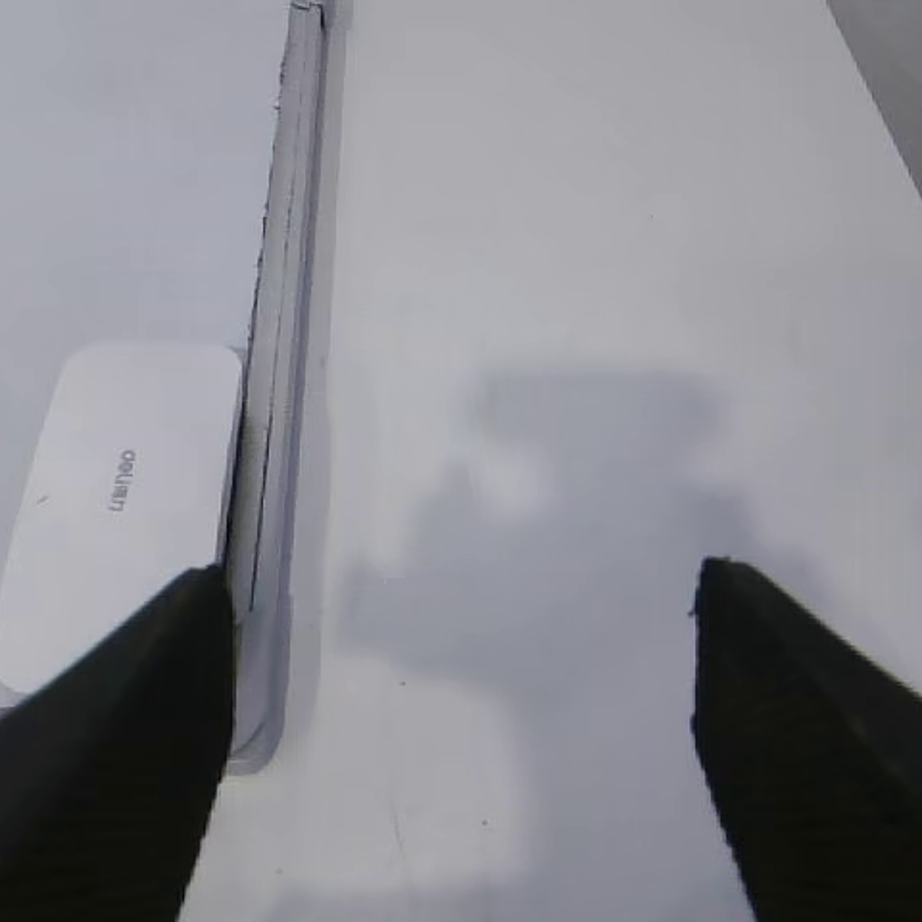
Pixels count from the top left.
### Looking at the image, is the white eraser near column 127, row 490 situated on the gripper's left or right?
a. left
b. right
a

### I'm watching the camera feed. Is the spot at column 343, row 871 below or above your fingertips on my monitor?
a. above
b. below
b

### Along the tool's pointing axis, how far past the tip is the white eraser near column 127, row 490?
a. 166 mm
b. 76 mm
a

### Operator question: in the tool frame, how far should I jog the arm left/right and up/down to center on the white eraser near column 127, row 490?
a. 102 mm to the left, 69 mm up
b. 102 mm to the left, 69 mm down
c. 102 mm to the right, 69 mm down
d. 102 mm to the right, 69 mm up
b

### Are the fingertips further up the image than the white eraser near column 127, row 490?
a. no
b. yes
a

